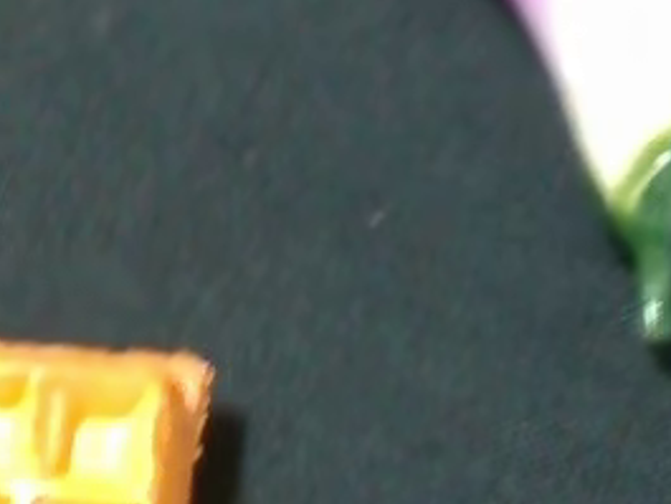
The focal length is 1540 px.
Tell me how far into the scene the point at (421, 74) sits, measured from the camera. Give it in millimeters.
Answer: Roughly 352 mm from the viewpoint.
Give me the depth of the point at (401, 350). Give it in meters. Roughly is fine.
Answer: Approximately 0.33 m.
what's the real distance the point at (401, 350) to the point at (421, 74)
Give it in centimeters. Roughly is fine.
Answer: The distance is about 6 cm.
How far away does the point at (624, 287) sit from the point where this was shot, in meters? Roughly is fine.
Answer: Estimated at 0.34 m.
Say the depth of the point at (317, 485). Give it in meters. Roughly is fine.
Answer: The point at (317, 485) sits about 0.32 m away.
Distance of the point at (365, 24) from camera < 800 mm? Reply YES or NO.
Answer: YES
